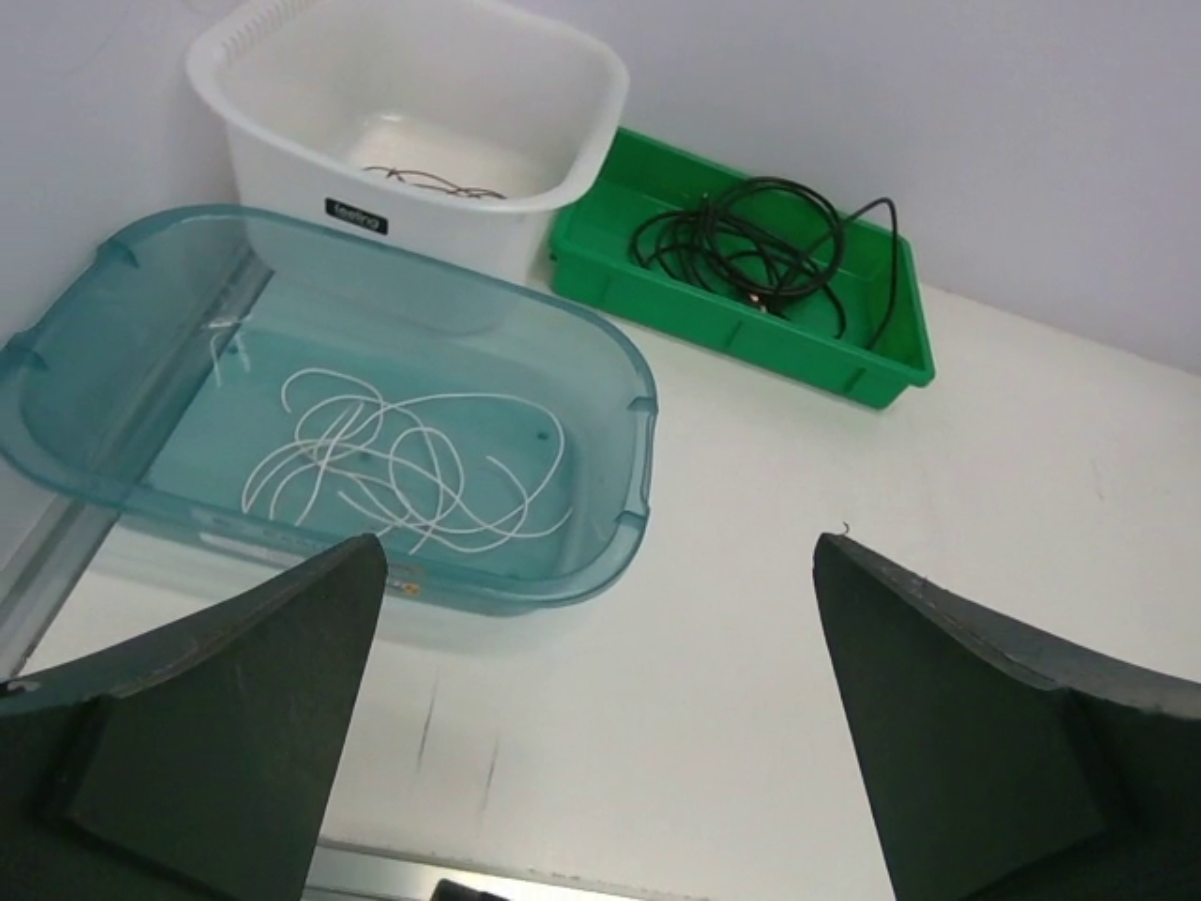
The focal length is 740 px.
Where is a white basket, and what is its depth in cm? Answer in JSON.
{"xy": [490, 94], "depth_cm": 75.5}
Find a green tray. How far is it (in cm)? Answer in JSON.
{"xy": [648, 177], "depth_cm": 81.3}
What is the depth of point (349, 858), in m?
0.378
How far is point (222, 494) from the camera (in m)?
0.473
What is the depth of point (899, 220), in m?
0.834
